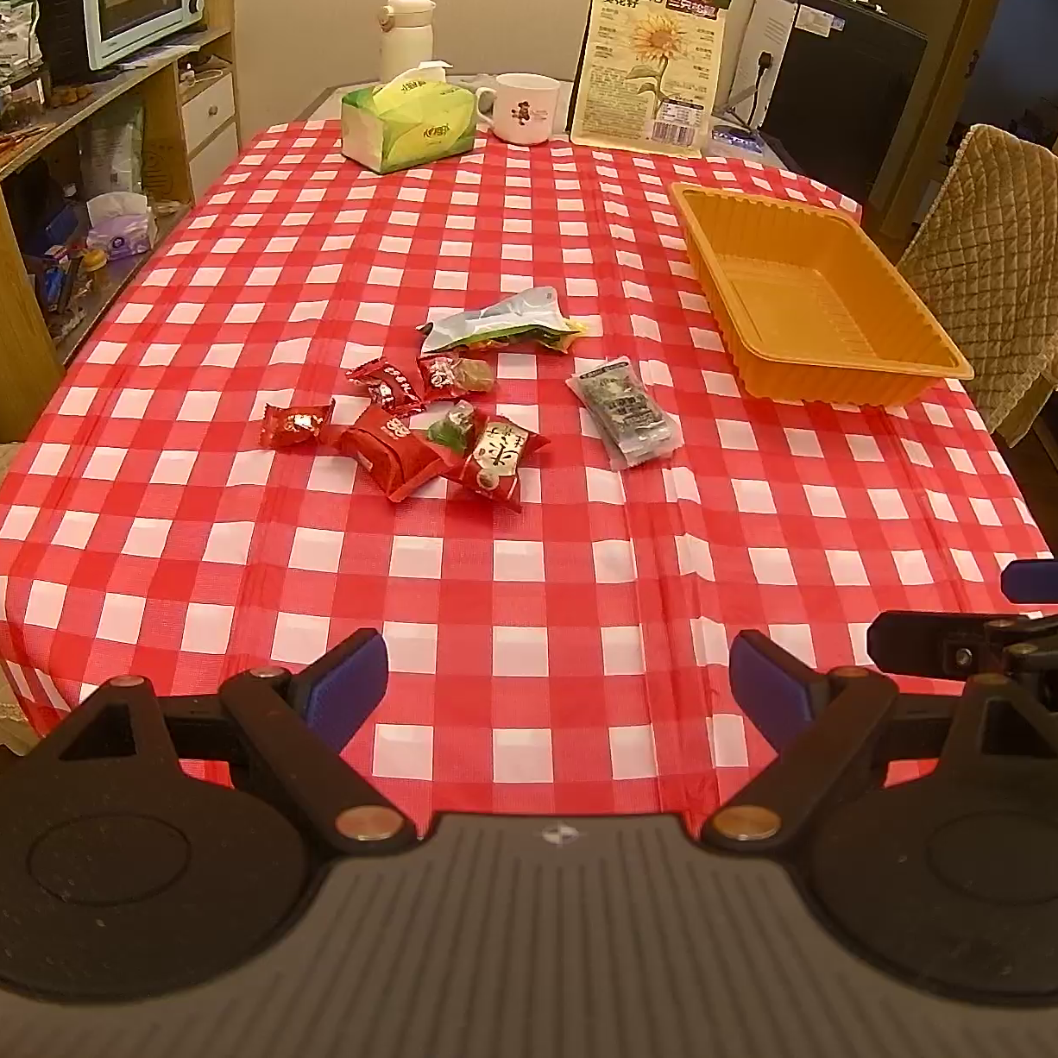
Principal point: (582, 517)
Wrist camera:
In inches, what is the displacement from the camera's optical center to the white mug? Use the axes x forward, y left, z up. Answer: (28.5, 1.9, 18.2)
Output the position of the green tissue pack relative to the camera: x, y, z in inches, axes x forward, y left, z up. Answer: (24.6, 6.5, 15.8)
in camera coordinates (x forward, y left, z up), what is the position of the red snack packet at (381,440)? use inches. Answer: (14.5, 4.1, 1.0)
